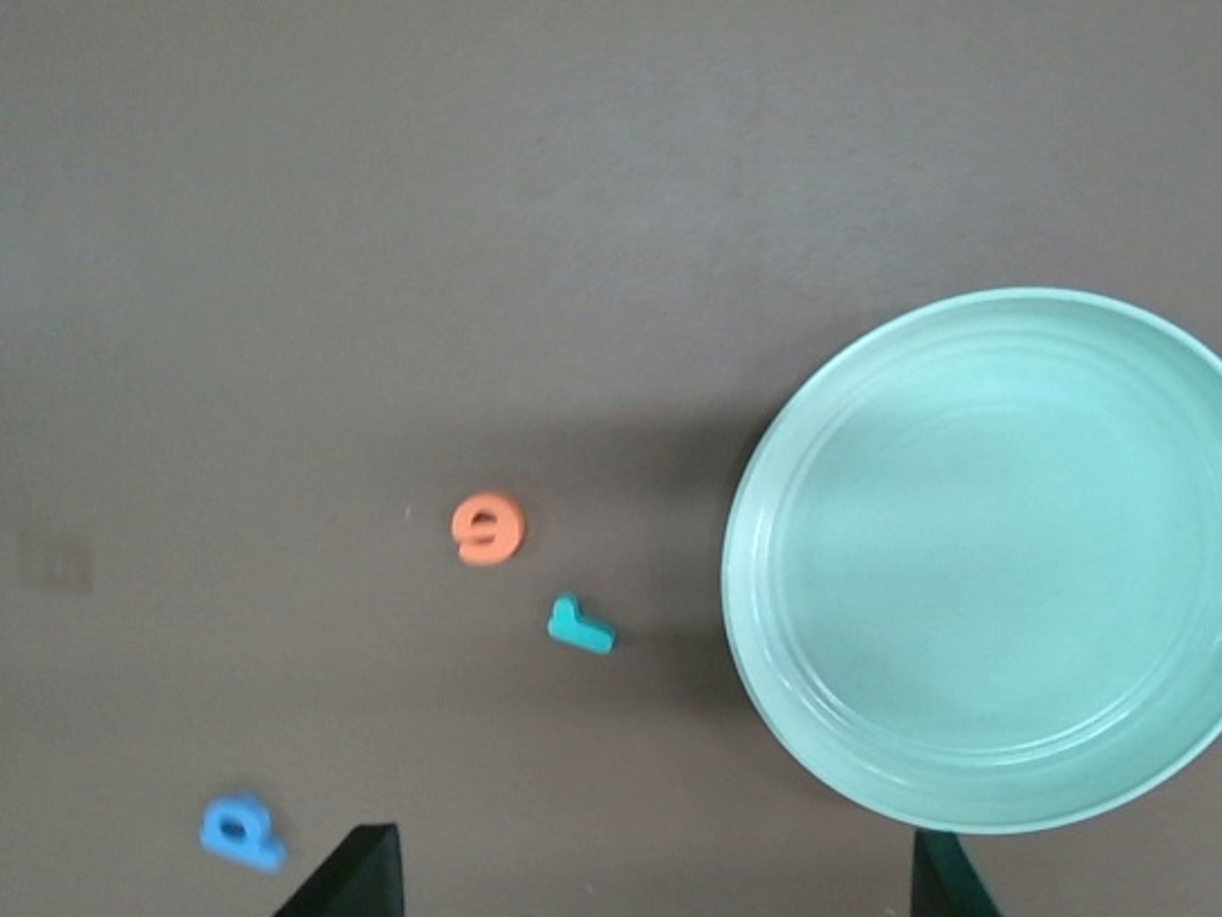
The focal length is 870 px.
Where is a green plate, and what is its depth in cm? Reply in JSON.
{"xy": [1014, 545], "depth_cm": 32.2}
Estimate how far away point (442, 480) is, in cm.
32.5
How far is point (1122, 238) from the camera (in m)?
0.296
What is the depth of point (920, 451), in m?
0.314
